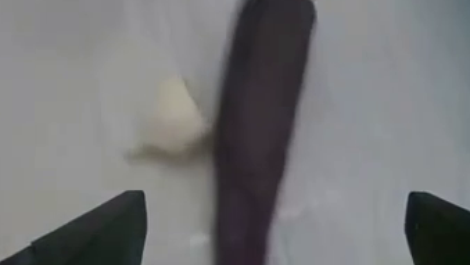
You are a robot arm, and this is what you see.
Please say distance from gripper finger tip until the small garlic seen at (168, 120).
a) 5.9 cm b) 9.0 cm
b
